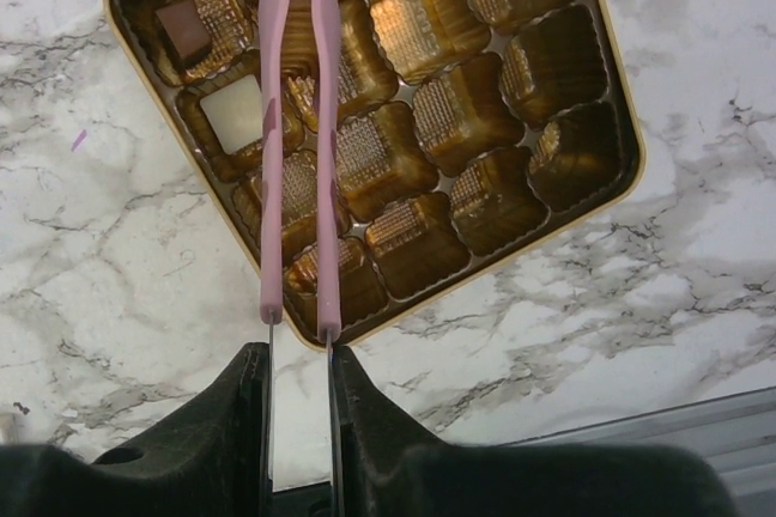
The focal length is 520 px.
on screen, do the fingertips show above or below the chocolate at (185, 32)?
below
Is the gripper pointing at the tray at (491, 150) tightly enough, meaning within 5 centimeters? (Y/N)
N
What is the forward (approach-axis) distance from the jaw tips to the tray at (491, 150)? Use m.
0.121 meters
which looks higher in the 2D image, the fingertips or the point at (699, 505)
the fingertips
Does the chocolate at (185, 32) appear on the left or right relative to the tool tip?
left
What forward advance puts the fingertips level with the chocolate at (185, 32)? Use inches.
5.2 inches
